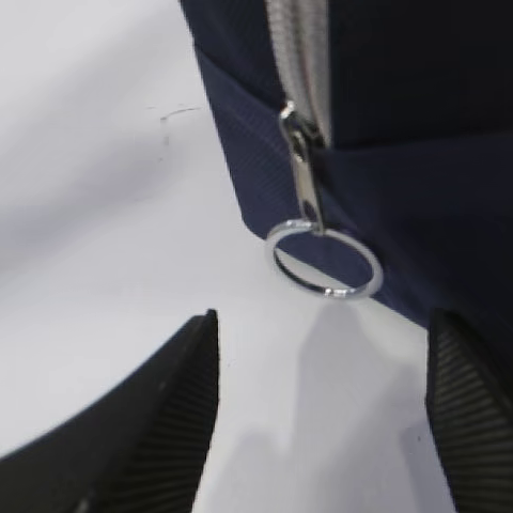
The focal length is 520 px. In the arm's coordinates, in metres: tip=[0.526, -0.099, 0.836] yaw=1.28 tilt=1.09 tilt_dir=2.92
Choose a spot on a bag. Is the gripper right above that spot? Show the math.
Bag: at (440, 152)
Going straight down, the gripper lands at: (346, 434)
Offset right in the image ≈ 0.029 m
Offset up in the image ≈ 0.019 m
Image right, in the arm's axes = (cos(yaw), sin(yaw)) = (cos(1.28), sin(1.28)) = (0.287, 0.958)
Image up, in the arm's axes = (-sin(yaw), cos(yaw)) = (-0.958, 0.287)
Move = offset right × image right + offset up × image up = 0.029 × (0.287, 0.958) + 0.019 × (-0.958, 0.287) = (-0.010, 0.033) m
Goal = tip + move = (0.526, -0.099) + (-0.010, 0.033) = (0.516, -0.066) m
Length of the move = √((-0.010)² + 0.033²) = 0.034 m
Lined up (within 0.02 m)? 0.034 ≥ 0.02, so no
